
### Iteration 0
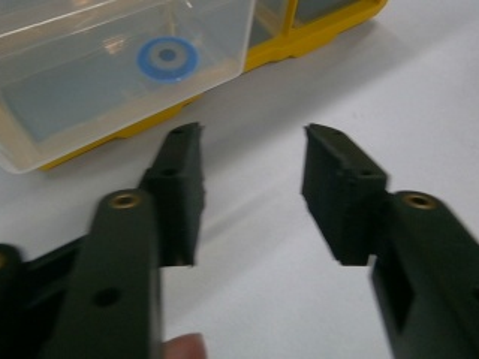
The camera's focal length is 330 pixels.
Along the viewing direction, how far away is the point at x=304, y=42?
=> 32.6cm

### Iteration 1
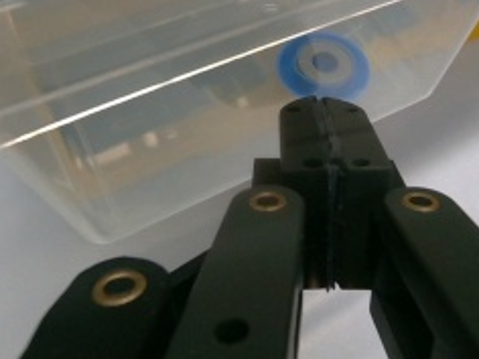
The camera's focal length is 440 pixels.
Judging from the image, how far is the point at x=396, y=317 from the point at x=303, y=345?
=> 14.1cm

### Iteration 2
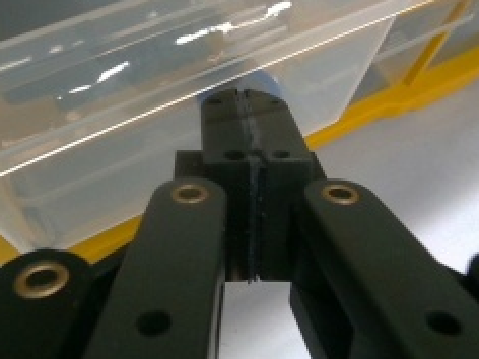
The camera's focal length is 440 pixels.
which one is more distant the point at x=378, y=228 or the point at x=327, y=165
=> the point at x=327, y=165
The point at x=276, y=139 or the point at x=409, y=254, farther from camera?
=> the point at x=276, y=139
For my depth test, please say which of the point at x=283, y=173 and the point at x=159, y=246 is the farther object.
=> the point at x=283, y=173

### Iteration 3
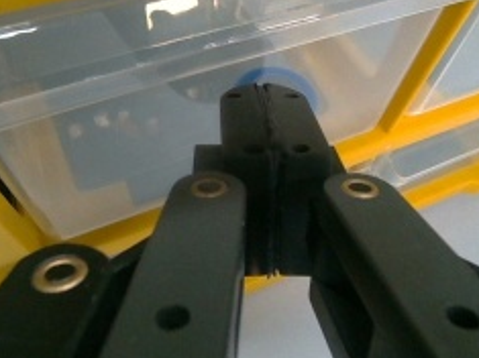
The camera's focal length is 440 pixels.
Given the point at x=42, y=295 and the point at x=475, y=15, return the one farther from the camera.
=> the point at x=475, y=15
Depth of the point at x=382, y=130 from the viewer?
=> 15.7cm
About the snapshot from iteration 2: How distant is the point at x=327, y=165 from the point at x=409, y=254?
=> 22.5cm
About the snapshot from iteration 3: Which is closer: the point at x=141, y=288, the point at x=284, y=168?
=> the point at x=141, y=288
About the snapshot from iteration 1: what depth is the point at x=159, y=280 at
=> 6.8cm
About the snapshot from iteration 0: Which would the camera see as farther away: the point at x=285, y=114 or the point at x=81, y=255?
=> the point at x=285, y=114
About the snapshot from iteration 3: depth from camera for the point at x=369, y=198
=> 8.0cm
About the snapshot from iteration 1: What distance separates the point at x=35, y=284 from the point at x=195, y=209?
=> 8.6cm
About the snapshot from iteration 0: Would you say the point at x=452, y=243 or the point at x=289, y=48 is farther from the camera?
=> the point at x=289, y=48
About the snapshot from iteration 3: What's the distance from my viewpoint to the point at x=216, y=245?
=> 6.9cm
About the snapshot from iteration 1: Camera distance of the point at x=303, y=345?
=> 21.1cm
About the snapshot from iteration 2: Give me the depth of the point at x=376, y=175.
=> 29.1cm
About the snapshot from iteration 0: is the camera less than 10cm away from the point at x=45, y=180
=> no
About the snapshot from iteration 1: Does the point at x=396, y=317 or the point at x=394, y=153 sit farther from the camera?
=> the point at x=394, y=153
